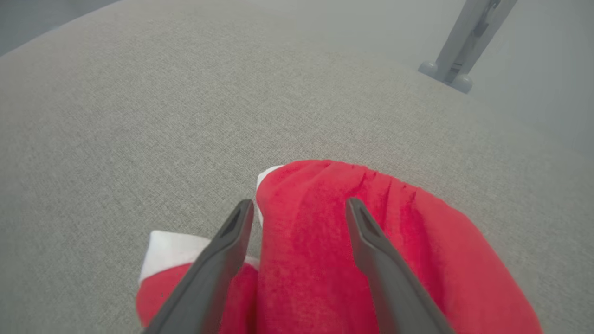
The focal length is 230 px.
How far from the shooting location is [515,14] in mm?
346

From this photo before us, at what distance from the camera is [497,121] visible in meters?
0.225

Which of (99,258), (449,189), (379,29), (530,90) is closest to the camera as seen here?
(99,258)

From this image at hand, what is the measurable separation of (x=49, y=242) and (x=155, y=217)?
80 mm

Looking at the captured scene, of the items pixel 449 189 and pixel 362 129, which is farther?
pixel 362 129

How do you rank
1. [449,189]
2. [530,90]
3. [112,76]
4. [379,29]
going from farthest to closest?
[379,29]
[530,90]
[112,76]
[449,189]

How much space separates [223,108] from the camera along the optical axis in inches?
8.21

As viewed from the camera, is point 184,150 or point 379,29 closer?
point 184,150

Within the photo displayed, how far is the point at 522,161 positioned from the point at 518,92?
341mm

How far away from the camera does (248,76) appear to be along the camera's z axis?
0.234 m

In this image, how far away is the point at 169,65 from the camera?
0.243 meters

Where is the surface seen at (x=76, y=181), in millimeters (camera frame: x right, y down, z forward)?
(-174, -4, 175)

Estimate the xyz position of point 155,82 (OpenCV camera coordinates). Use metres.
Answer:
(-0.143, -0.104, 0.228)

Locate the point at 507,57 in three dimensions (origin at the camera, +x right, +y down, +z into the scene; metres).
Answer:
(0.374, -0.228, 0.390)

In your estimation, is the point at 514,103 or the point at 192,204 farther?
the point at 514,103

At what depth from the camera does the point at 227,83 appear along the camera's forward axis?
22.7cm

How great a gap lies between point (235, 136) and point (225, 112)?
30mm

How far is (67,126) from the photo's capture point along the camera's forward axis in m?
0.202

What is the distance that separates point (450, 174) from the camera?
179mm

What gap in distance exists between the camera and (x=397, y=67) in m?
0.264

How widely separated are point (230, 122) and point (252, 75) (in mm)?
69

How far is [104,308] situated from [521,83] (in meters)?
0.643

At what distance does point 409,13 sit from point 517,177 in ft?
1.383
